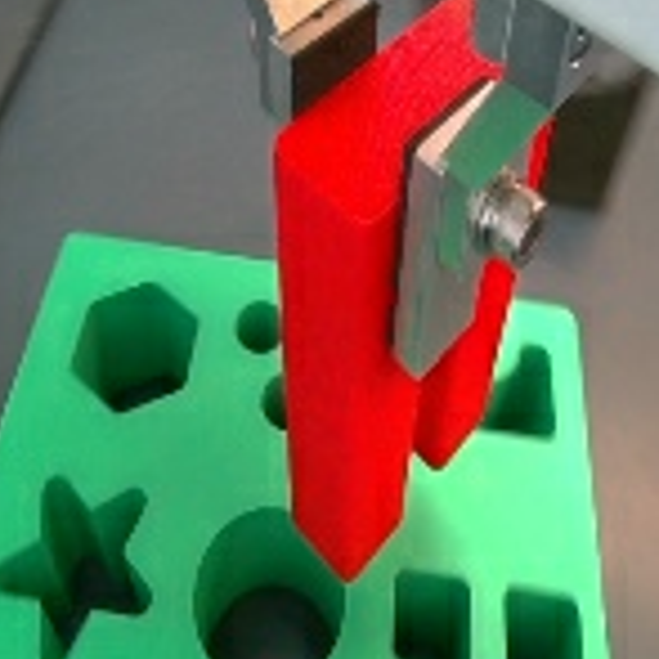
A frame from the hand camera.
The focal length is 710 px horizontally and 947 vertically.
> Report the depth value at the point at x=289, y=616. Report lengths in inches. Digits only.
11.3
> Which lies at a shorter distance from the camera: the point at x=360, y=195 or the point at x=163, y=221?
point at x=360, y=195
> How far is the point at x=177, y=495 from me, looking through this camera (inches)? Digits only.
10.2
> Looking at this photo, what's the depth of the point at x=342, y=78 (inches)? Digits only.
5.4
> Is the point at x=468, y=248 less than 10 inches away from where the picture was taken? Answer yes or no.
Yes
